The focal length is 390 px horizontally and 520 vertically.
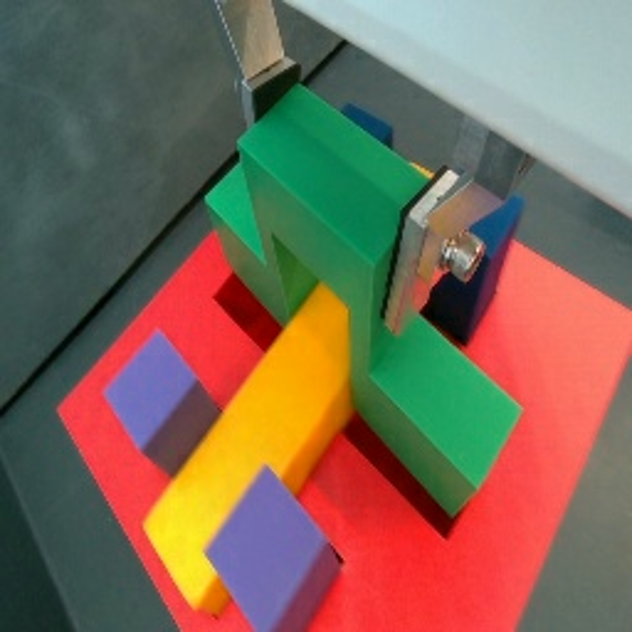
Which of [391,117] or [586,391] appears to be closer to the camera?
[586,391]

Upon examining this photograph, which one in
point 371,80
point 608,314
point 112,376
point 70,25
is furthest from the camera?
point 371,80

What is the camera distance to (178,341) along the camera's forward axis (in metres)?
0.233

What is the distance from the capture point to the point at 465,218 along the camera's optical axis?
0.358 ft

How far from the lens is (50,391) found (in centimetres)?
30.1

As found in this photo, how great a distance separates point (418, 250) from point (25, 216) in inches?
12.45

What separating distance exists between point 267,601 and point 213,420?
7.6 cm

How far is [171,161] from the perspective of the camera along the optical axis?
0.345 meters

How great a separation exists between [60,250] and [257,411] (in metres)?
0.232

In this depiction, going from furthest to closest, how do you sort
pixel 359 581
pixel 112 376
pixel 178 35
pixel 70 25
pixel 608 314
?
pixel 178 35 → pixel 70 25 → pixel 112 376 → pixel 608 314 → pixel 359 581

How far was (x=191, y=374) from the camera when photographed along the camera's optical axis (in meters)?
0.159

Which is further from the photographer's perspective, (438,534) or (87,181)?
(87,181)

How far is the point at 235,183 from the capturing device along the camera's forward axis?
0.219m

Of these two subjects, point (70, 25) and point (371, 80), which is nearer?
point (70, 25)

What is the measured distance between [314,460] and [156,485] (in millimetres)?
83

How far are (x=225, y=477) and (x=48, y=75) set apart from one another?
29.1 centimetres

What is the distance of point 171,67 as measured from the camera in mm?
342

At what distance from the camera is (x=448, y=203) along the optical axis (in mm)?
105

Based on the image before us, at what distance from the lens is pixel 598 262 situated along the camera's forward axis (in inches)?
10.72

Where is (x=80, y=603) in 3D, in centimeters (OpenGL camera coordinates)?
(-13.9, -13.0, -23.3)

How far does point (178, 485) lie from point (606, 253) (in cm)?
30.4

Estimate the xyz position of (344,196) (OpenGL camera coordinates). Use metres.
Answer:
(0.012, 0.030, -0.126)

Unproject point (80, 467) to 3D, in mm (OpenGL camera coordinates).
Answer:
(-161, -79, -270)
